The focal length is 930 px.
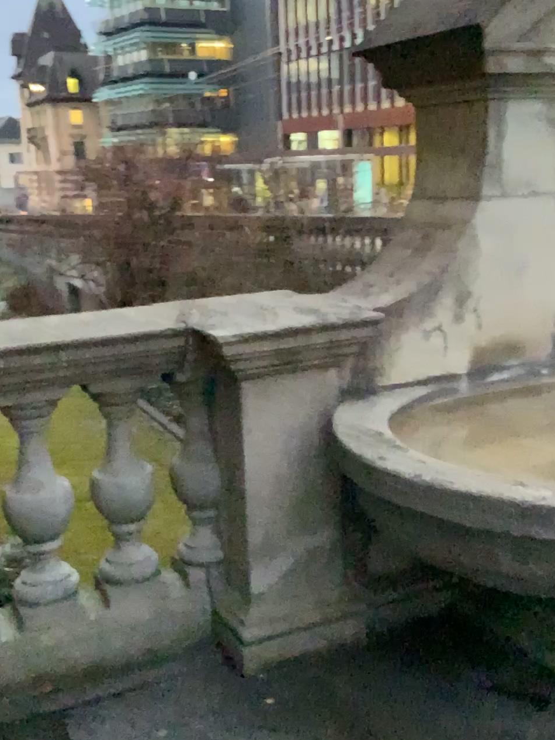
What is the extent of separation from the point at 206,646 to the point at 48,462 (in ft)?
2.53

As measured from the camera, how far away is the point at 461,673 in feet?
8.94

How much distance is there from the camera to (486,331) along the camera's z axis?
3.02 m

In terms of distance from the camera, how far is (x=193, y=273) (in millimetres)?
2995

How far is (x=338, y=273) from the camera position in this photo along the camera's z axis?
2.99m

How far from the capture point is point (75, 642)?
2772mm

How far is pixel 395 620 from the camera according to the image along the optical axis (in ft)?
9.68

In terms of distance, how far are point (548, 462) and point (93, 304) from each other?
1.57 m

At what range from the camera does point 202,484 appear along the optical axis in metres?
2.91

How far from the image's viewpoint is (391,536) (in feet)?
7.84

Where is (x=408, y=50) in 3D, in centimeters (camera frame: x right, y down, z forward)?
(42, -102, 297)

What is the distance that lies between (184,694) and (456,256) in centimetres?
156

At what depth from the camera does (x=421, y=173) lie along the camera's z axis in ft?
10.0

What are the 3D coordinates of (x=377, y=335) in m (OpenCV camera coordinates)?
(0.30, -0.10, 2.79)

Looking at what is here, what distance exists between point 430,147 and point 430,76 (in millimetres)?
217

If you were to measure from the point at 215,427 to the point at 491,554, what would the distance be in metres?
1.02

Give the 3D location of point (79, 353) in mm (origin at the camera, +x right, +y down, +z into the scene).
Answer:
(-540, -47, 2565)
